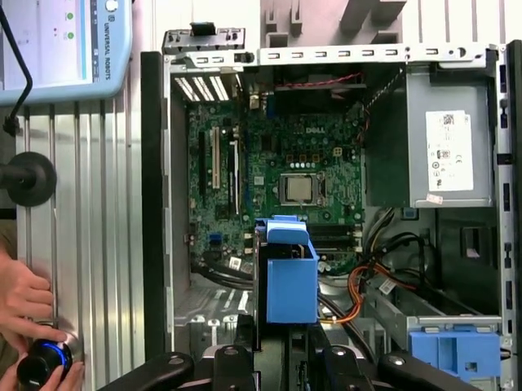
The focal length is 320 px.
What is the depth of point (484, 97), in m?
0.31
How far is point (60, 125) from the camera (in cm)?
48.7
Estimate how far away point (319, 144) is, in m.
0.46
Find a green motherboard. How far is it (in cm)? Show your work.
Pixel: (258, 164)
Opposite edges: (189, 185), (362, 190)
Apparent span = √((362 - 189)² + (190 - 185)²) = 173 px
Actual span ≈ 24.4 cm
Distance = focal length × actual span / apparent span = 320 × 24.4 / 173 = 45.1 cm
